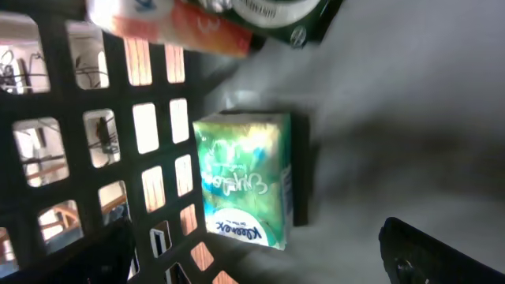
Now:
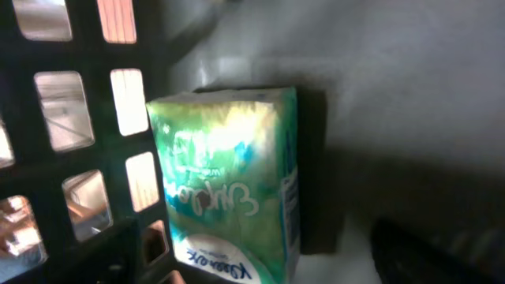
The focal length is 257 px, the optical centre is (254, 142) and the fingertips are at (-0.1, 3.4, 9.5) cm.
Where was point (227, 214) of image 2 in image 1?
[247, 193]
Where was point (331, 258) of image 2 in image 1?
[314, 227]
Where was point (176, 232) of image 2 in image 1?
[209, 208]
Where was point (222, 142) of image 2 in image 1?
[245, 147]
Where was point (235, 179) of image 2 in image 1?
[252, 170]
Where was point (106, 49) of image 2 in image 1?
[169, 87]
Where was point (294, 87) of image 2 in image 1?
[289, 113]
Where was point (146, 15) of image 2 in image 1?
[191, 63]
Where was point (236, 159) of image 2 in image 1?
[253, 158]
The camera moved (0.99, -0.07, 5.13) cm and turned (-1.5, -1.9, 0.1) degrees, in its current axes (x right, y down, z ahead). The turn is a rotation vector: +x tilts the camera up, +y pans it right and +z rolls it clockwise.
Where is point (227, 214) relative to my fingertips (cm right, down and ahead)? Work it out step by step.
Same point in image 1: (247, 193)
Lens distortion: small
With the camera's turn undone = (247, 193) rotated by (1.5, 1.9, -0.1) degrees = (256, 186)
Shift in x = 256 - 227 = 29 px
Pixels from centre = 256 - 254 = 2 px
Depth = (focal length * move right - pixels from centre * move ahead) / shift = (257 * 0.99 - 2 * 5.13) / 29 = (254.43 - 10.26) / 29 = 244.17 / 29 = 8.4 cm
Right of the camera = (x - centre x) * depth / focal length = (227 - 254) * 8.4 / 257 = -0.9 cm
Down from the camera = (y - centre y) * depth / focal length = (214 - 142) * 8.4 / 257 = 2.4 cm
Offset = (right, down, depth) - fingertips = (-0.9, 2.4, 8.4) - (-0.1, 3.4, 9.5) = (-0.8, -1.0, -1.1) cm
Is that point where the fingertips would close? maybe
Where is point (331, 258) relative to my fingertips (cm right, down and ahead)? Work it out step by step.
Same point in image 1: (314, 227)
Lens distortion: small
With the camera's turn undone = (314, 227) rotated by (1.5, 1.9, -0.1) degrees = (323, 220)
Shift in y = 220 - 258 = -38 px
Pixels from centre = 220 - 142 = 78 px
Depth = (focal length * move down - pixels from centre * move ahead) / shift = (257 * (-0.07) - 78 * 5.13) / (-38) = (-17.99 - 400.14) / (-38) = -418.13 / (-38) = 11.0 cm
Right of the camera = (x - centre x) * depth / focal length = (331 - 254) * 11.0 / 257 = 3.3 cm
Down from the camera = (y - centre y) * depth / focal length = (258 - 142) * 11.0 / 257 = 5.0 cm
Offset = (right, down, depth) - fingertips = (3.3, 5.0, 11.0) - (-0.1, 3.4, 9.5) = (3.4, 1.6, 1.5) cm
Is that point where the fingertips would close? no
